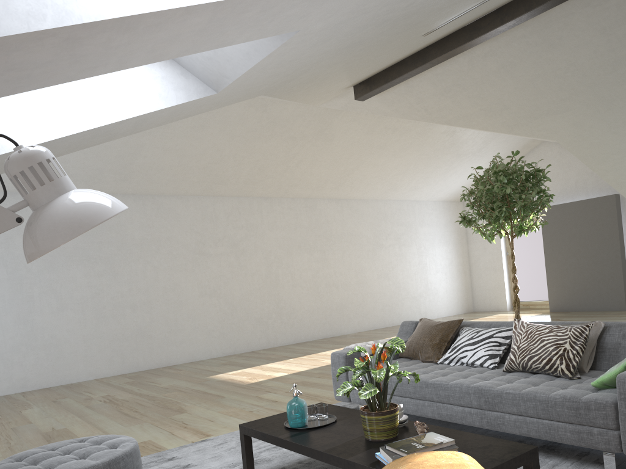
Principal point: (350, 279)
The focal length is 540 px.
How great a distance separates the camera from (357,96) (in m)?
7.14

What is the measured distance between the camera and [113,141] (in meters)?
7.22

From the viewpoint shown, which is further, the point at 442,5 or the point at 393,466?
the point at 442,5

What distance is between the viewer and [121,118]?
3336 millimetres

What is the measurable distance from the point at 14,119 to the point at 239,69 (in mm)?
1310

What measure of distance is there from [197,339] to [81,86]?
631 cm

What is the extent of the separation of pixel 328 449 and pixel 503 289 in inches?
431

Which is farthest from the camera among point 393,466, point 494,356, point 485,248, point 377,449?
point 485,248

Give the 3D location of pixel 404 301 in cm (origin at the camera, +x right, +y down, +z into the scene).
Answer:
(120, 49, 1208)

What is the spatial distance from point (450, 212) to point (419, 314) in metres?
2.74

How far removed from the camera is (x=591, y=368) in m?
3.41

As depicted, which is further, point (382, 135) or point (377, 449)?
point (382, 135)

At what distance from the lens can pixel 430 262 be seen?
1267 cm

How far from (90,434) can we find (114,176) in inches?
178

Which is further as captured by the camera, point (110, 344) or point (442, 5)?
point (110, 344)

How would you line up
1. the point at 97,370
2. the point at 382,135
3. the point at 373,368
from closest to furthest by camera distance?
the point at 373,368
the point at 97,370
the point at 382,135

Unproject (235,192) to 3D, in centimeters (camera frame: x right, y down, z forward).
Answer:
(-201, -152, 951)

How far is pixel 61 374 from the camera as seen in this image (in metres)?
7.77

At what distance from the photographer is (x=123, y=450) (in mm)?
2823

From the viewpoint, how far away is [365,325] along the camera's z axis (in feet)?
37.2

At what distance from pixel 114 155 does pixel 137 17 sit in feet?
20.6

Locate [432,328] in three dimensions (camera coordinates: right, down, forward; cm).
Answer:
(66, 40, 435)

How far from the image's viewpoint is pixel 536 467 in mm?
2306
